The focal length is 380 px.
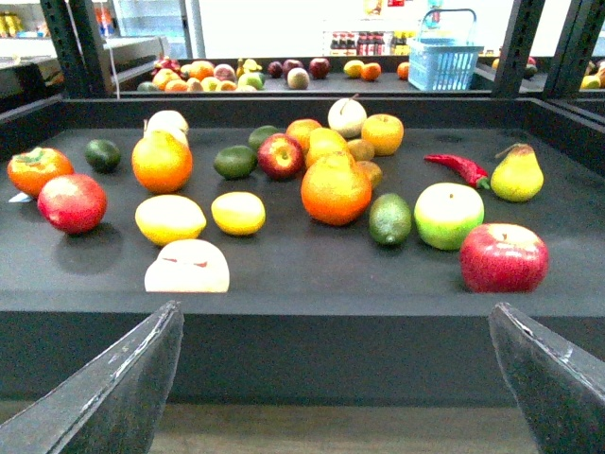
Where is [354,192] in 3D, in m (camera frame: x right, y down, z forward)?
(0.073, -0.056, 0.535)

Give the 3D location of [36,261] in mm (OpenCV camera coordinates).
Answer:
(-345, 39, 483)

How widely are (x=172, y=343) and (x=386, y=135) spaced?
743mm

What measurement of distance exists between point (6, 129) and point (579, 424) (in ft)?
3.302

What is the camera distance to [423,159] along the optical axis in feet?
2.560

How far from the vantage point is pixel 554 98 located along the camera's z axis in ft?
3.318

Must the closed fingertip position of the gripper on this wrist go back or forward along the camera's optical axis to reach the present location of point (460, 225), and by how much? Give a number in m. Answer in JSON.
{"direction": "forward", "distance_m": 0.376}

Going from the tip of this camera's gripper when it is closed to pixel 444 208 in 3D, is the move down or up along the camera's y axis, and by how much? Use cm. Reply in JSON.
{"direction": "up", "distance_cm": 5.2}

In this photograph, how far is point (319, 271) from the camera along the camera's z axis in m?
0.466

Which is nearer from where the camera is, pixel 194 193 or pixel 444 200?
pixel 444 200

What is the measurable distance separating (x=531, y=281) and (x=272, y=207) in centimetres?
37.4

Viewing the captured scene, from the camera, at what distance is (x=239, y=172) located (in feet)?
2.248

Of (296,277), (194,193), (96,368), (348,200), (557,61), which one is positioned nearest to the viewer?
(96,368)

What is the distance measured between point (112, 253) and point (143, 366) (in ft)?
1.531

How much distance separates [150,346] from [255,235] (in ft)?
1.497

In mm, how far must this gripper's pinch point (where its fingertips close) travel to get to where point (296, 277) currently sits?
359

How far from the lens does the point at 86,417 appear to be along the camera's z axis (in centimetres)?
6.2

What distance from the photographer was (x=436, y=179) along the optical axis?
70.0cm

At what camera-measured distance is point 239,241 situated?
52.1cm

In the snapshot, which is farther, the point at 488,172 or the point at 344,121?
the point at 344,121

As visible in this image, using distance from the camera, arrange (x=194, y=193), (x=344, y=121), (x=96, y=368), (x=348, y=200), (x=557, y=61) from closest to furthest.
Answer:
(x=96, y=368) < (x=348, y=200) < (x=194, y=193) < (x=344, y=121) < (x=557, y=61)

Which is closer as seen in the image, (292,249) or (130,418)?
(130,418)

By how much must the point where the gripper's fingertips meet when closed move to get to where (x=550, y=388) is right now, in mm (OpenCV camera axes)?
(44, 10, -22)

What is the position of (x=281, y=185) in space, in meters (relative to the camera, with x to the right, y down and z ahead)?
(-0.039, -0.082, 0.672)

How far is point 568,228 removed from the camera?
55.0 cm

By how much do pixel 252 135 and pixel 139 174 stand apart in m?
0.251

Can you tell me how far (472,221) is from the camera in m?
0.479
